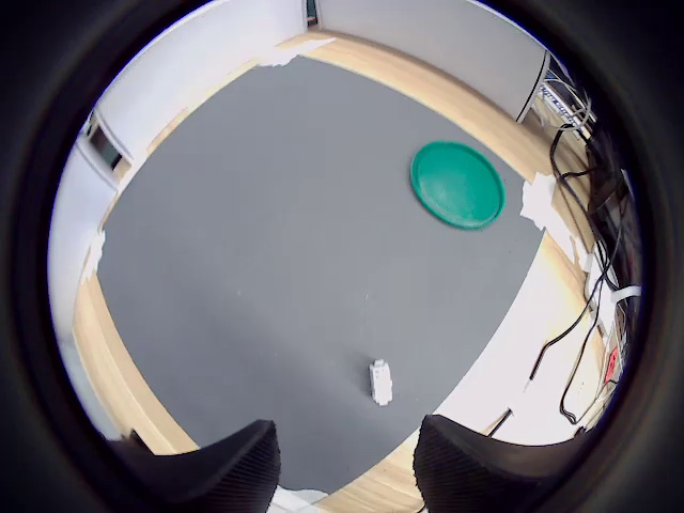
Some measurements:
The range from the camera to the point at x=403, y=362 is 0.193 m.
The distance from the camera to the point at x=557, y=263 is 0.208 m.
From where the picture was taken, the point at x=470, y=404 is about 0.182 m away.
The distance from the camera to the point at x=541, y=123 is 0.256 m.
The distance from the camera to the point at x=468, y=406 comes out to 0.182 m.
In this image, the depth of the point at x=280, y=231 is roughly 0.220 m.
